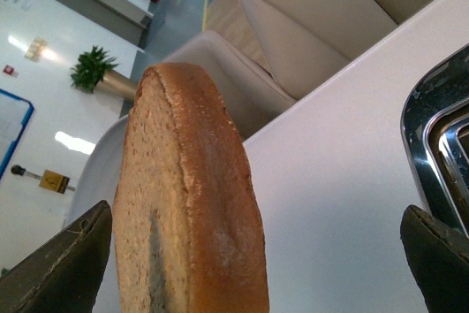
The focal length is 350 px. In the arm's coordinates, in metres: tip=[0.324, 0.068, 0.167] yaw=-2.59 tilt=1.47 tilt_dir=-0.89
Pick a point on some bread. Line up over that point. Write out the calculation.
Bread: pixel (188, 232)
Spot straight below the gripper: (254, 215)
Gap right in the image ≈ 0.007 m, ignoring height (the point only appears left of the landing spot because of the viewpoint)
Gap up in the image ≈ -0.021 m
Image right, in the arm's axes = (cos(yaw), sin(yaw)) = (cos(-2.59), sin(-2.59)) = (-0.852, -0.524)
Image up, in the arm's axes = (-sin(yaw), cos(yaw)) = (0.524, -0.852)
Move = gap right * image right + gap up * image up = 0.007 * (-0.852, -0.524) + (-0.021) * (0.524, -0.852) = (-0.017, 0.014) m
Goal = tip + move = (0.324, 0.068) + (-0.017, 0.014) = (0.307, 0.082) m
Length of the move = sqrt((-0.017)^2 + 0.014^2) = 0.022 m
Lined up before moving (within 0.02 m)? 0.022 >= 0.02, so no
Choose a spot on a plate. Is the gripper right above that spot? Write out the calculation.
Plate: pixel (92, 192)
Spot straight below the gripper: (254, 215)
Gap right in the image ≈ -0.170 m
Gap up in the image ≈ 0.121 m
Image right, in the arm's axes = (cos(yaw), sin(yaw)) = (cos(-2.59), sin(-2.59)) = (-0.852, -0.524)
Image up, in the arm's axes = (-sin(yaw), cos(yaw)) = (0.524, -0.852)
Move = gap right * image right + gap up * image up = -0.170 * (-0.852, -0.524) + 0.121 * (0.524, -0.852) = (0.208, -0.014) m
Goal = tip + move = (0.324, 0.068) + (0.208, -0.014) = (0.532, 0.054) m
Length of the move = sqrt(0.208^2 + (-0.014)^2) = 0.208 m
Lined up (within 0.02 m)? 0.208 >= 0.02, so no
